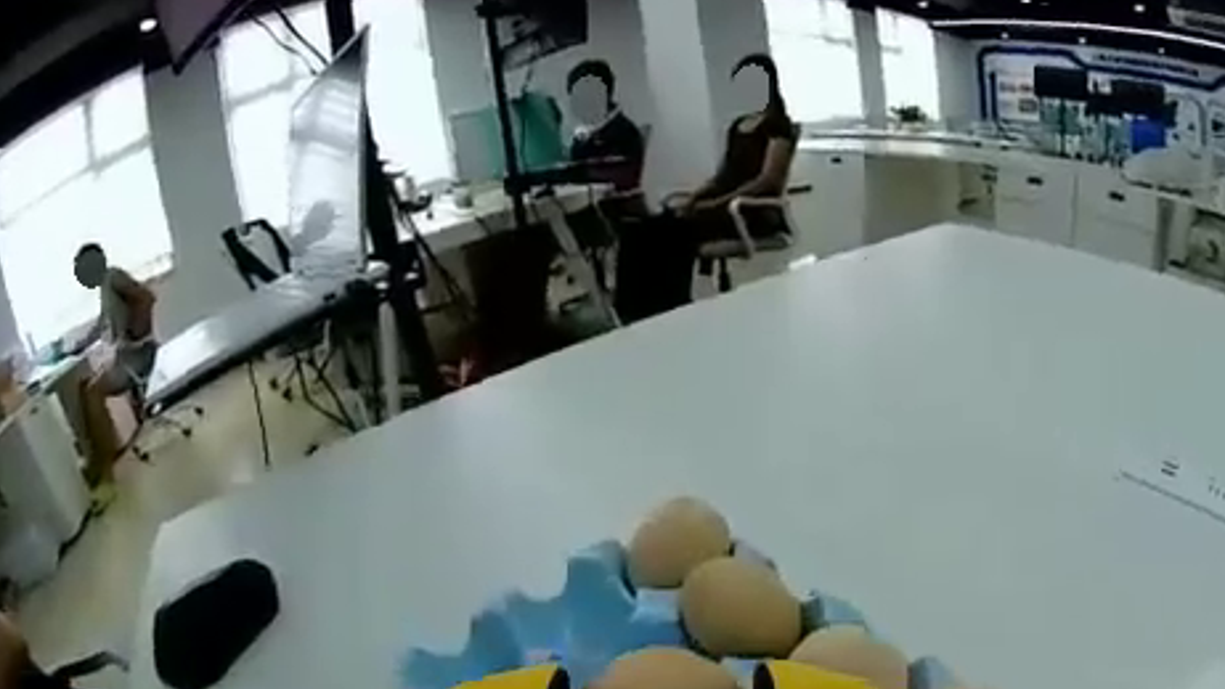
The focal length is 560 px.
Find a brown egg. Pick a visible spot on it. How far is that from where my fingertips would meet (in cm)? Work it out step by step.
Where the fingertips would meet: pixel (707, 633), depth ~ 12.8 cm
Brown egg: pixel (685, 531), depth ~ 21.6 cm
Ahead = object depth - fingertip depth = 21.6 - 12.8 = 8.8 cm
Right of the fingertips ~ -0.2 cm
Down from the fingertips ~ -0.6 cm
Straight-line distance = sqrt(ahead**2 + right**2 + down**2) = sqrt(8.8**2 + (-0.2)**2 + (-0.6)**2) = 8.8 cm
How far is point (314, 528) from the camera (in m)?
0.326
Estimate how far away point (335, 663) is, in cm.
22.5
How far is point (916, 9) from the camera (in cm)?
512.7
